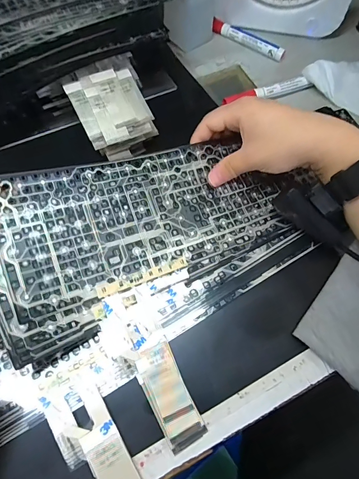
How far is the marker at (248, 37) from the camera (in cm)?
47.1
